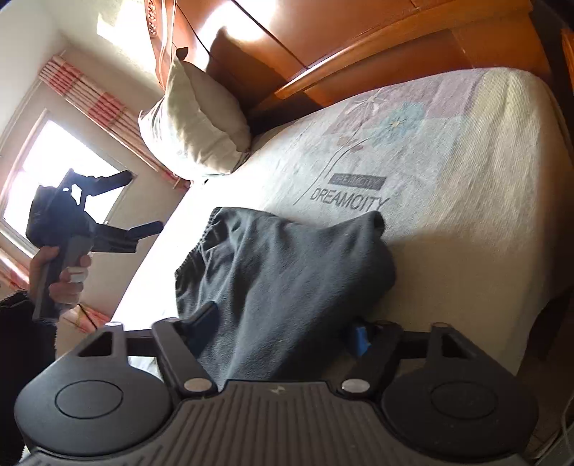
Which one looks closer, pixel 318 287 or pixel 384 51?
pixel 318 287

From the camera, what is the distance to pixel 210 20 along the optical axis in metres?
0.40

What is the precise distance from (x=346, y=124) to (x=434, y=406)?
0.32 m

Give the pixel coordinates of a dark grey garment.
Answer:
(287, 269)

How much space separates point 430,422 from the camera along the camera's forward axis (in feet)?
0.13

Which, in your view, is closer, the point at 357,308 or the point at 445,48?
the point at 357,308

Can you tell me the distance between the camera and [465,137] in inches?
5.43

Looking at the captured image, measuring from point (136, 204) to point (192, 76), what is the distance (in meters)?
2.17

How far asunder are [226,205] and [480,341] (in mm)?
499

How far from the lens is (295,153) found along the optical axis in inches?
15.03

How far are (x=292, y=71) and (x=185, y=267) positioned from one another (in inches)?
15.08

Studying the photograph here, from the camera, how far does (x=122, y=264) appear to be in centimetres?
239.5

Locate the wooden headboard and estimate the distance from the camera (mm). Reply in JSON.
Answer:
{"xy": [359, 47], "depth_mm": 249}

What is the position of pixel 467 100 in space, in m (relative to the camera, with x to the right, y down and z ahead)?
(0.151, -0.116, 0.149)

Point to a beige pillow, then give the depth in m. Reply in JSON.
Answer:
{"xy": [194, 125], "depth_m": 0.615}

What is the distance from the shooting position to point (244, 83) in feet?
1.83

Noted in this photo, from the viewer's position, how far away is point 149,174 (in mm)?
2336

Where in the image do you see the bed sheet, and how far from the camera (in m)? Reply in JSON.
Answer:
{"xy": [448, 179], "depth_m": 0.137}

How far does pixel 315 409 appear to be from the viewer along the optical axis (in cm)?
4.9

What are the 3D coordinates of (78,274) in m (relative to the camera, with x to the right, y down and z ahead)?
(-0.218, 0.031, 0.230)

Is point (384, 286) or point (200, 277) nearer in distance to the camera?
point (384, 286)
